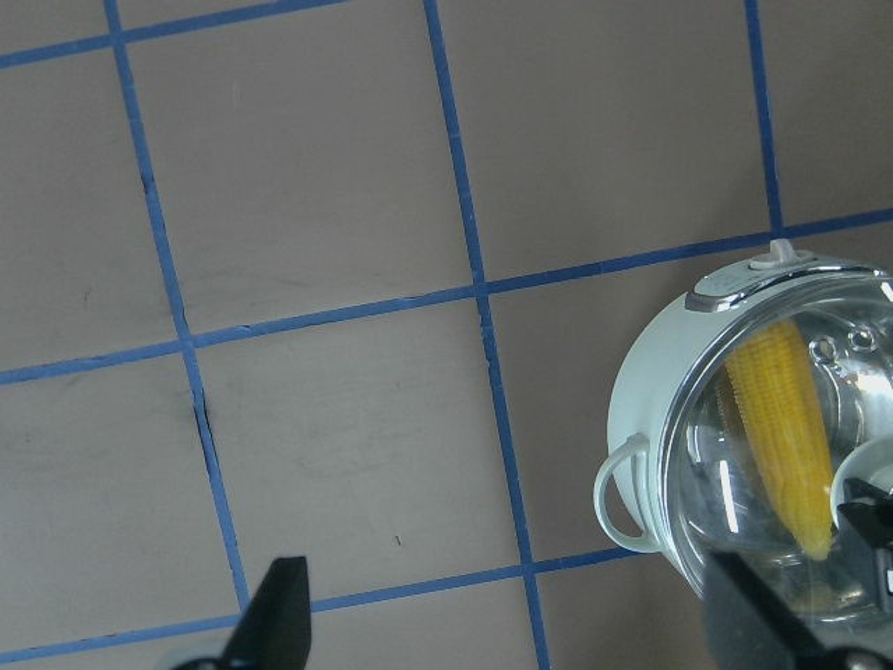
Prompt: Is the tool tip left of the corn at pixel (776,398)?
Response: Yes

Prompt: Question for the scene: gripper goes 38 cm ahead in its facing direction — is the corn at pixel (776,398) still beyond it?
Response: No

